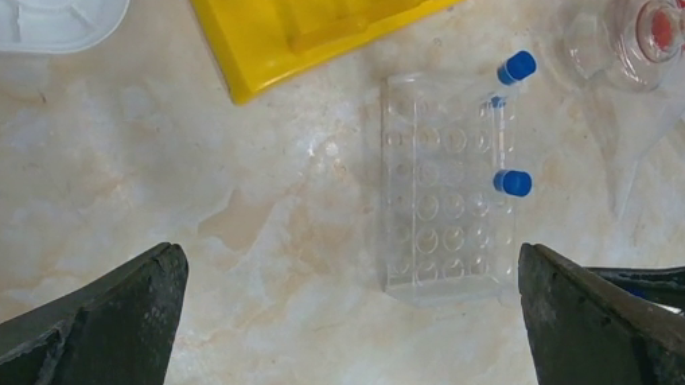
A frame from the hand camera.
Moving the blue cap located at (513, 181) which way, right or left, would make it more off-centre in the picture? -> right
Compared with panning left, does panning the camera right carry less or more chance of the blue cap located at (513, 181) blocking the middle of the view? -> more
